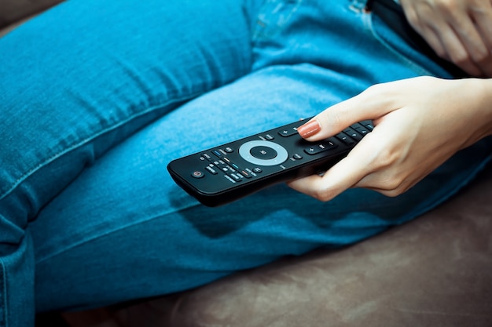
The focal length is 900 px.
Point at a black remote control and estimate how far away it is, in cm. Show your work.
Location: (260, 161)
Endpoints: (177, 182), (372, 128)
Span in the image = sqrt((372 - 177)^2 + (182 - 128)^2) = 202 px
Physical span: about 14.1 cm
Distance = focal length * physical span / span in the image = 900 * 14.1 / 202 = 62.8 cm
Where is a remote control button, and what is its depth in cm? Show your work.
Location: (262, 149)
Endpoints: (239, 150), (288, 155)
Span in the image = sqrt((288 - 239)^2 + (155 - 150)^2) = 49 px
Physical span: about 3.5 cm
Distance = focal length * physical span / span in the image = 900 * 3.5 / 49 = 64.3 cm
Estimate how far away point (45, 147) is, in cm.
66.9
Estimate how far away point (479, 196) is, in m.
0.78
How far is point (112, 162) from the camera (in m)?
0.71
